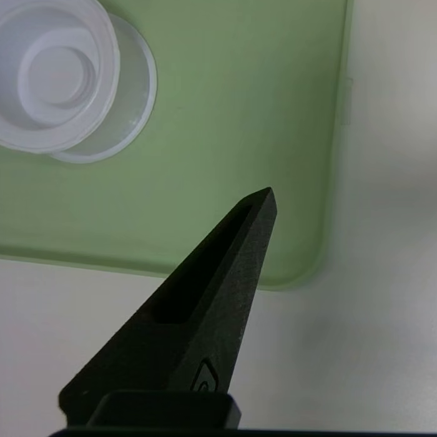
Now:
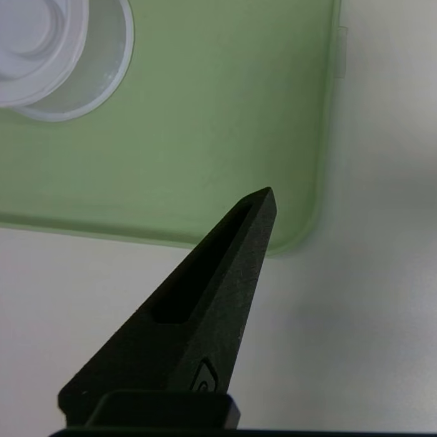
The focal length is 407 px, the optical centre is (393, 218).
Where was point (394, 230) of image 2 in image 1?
[396, 259]
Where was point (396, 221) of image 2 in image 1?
[398, 251]
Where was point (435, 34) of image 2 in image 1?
[431, 80]
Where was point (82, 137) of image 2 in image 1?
[108, 176]
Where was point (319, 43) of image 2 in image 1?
[326, 88]
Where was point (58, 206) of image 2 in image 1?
[86, 240]
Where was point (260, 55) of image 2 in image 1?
[271, 100]
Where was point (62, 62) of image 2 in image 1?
[95, 112]
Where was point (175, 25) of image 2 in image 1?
[194, 73]
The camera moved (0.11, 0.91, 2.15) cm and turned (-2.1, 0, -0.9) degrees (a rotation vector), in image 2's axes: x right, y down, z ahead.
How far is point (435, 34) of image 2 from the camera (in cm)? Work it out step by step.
In image 1: (431, 80)
Lens distortion: small
With the camera's turn undone = (431, 80) rotated by (2.1, 0, 0.9) degrees = (434, 64)
Parallax in y = 64 - 34 = 30 px
Pixels from centre = 64 - 218 = -154 px
Depth = (focal length * move down - pixels from centre * move ahead) / parallax = (407 * 0.91 - (-154) * 2.15) / 30 = (370.37 - (-331.1)) / 30 = 701.47 / 30 = 23.4 cm
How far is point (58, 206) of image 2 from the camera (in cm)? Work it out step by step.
In image 1: (86, 240)
Lens distortion: small
With the camera's turn undone = (86, 240) rotated by (2.1, 0, 0.9) degrees = (86, 220)
Parallax in x = 86 - 58 = 28 px
Pixels from centre = 86 - 393 = -307 px
Depth = (focal length * move right - pixels from centre * move ahead) / parallax = (407 * 0.11 - (-307) * 2.15) / 28 = (44.77 - (-660.05)) / 28 = 704.82 / 28 = 25.2 cm
